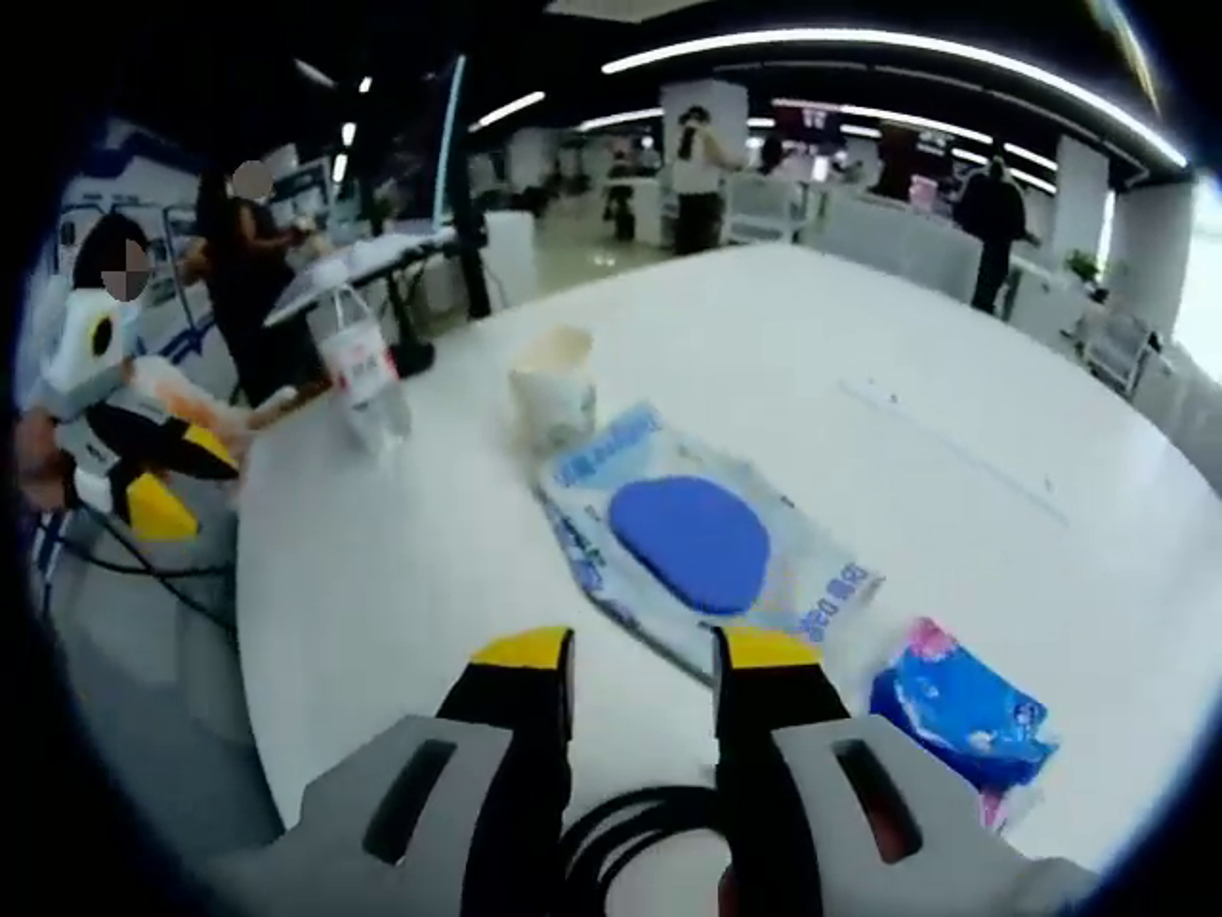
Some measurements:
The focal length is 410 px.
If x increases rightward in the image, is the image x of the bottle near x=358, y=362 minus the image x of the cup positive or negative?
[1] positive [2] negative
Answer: 2
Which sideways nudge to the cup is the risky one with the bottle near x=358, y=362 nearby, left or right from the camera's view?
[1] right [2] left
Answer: 2
